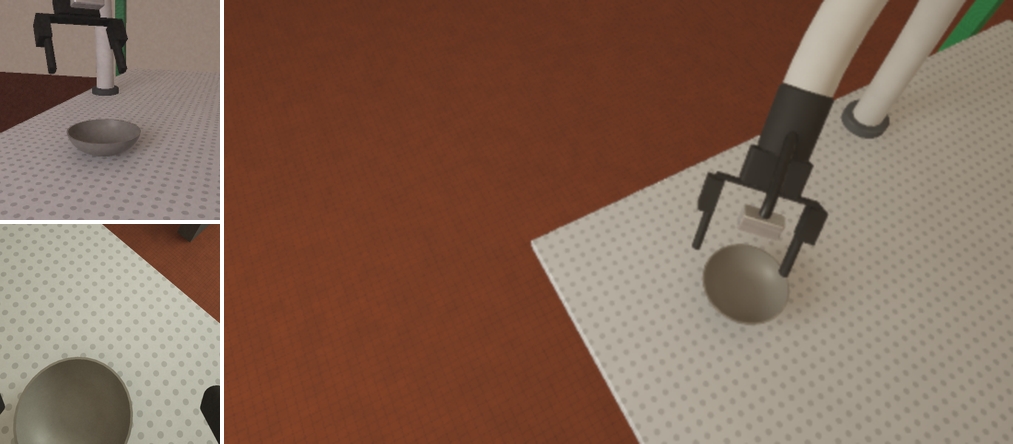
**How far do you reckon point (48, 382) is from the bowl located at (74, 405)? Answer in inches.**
1.9 inches

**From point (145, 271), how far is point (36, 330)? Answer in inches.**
8.3 inches

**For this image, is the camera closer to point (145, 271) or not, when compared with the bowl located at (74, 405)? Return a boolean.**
false

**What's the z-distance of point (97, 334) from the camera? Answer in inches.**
10.3 inches

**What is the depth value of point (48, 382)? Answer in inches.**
8.8 inches

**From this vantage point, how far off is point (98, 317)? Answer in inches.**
10.6 inches

